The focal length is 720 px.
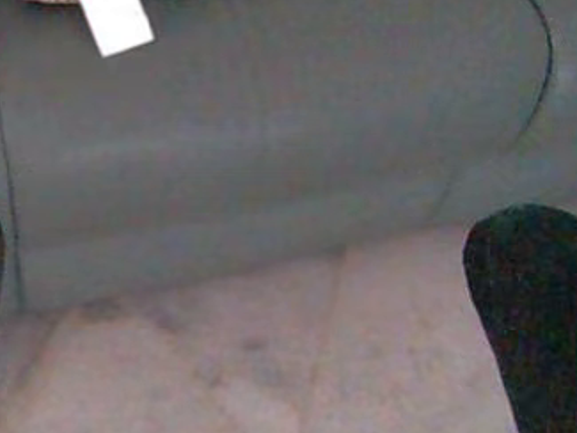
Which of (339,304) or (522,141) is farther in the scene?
(339,304)

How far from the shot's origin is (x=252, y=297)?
3.161 ft

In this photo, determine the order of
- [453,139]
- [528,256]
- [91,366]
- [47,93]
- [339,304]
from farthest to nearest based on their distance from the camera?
[339,304] → [91,366] → [453,139] → [47,93] → [528,256]

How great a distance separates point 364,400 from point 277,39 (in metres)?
0.477

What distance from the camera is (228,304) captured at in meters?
0.950

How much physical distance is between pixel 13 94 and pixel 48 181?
0.251 ft

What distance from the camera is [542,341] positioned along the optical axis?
0.089 metres

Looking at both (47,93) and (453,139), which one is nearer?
(47,93)

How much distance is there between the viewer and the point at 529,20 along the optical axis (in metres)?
0.733

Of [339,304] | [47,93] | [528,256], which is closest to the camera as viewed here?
[528,256]

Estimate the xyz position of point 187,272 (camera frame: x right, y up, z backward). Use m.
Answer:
(-0.120, -0.066, -0.851)

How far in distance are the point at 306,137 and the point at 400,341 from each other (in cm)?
40.9

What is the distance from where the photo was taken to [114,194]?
2.002 ft

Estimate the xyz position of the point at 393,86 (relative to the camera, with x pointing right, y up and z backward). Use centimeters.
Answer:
(9.4, 12.0, -67.9)

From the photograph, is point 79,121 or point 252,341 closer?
point 79,121

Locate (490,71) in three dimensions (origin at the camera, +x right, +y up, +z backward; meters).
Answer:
(0.190, 0.139, -0.719)

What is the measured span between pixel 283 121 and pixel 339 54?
8.2cm

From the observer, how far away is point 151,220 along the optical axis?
66.7 cm

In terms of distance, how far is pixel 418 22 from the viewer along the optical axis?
69.1 cm

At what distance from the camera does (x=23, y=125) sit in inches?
21.68

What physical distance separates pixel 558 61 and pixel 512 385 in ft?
2.339

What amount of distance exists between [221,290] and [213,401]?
15.5cm

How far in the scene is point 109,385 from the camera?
85.1cm
